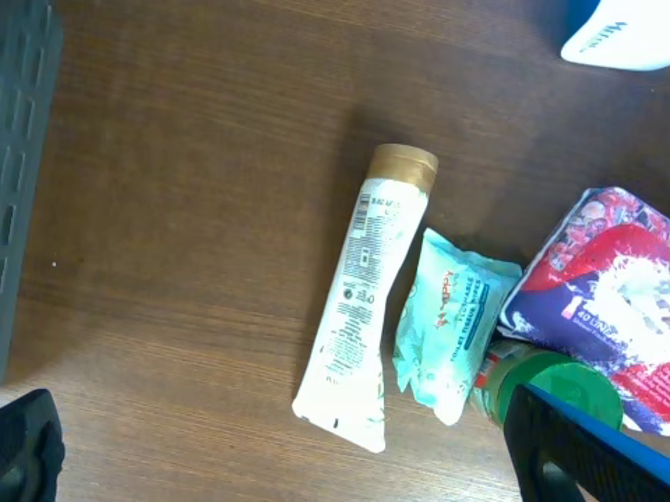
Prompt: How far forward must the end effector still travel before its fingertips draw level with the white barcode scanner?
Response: Looks like 0.286 m.

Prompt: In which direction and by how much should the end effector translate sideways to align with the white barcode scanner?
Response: 0.253 m right or so.

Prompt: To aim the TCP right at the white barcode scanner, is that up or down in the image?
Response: Move up in the image.

